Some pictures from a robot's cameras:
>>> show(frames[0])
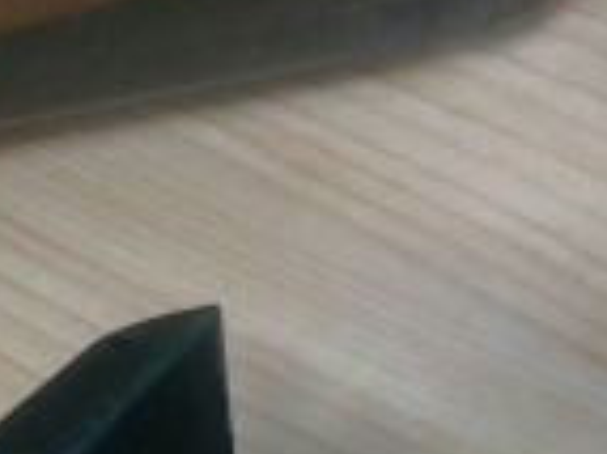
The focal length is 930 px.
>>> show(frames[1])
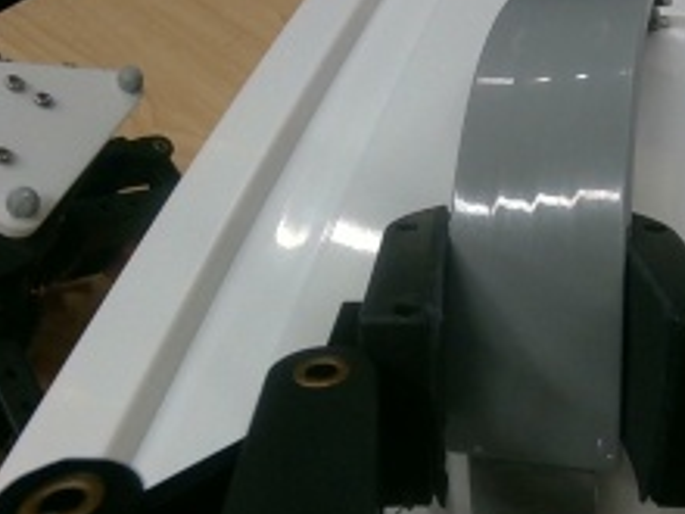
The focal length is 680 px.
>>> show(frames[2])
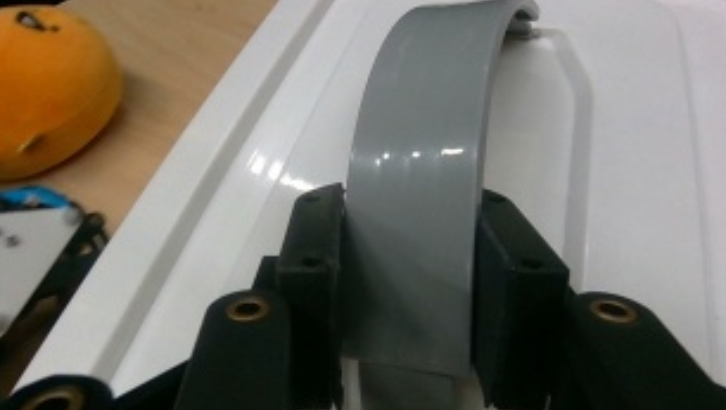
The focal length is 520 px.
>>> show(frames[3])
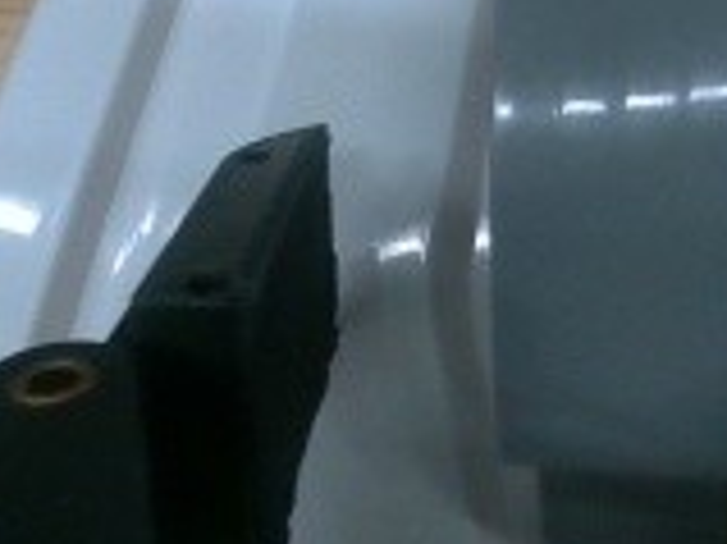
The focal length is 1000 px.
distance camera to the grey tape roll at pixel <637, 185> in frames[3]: 9.1 centimeters
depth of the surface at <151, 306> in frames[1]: 13.9 centimeters
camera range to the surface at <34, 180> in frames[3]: 13.8 centimeters
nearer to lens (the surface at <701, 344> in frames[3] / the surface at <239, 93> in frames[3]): The surface at <701, 344> in frames[3]
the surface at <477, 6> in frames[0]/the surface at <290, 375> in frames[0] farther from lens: The surface at <477, 6> in frames[0]
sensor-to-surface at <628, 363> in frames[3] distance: 9.4 centimeters
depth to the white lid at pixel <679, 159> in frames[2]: 15.5 centimeters
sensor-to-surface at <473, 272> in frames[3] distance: 12.4 centimeters
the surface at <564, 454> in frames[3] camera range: 9.9 centimeters
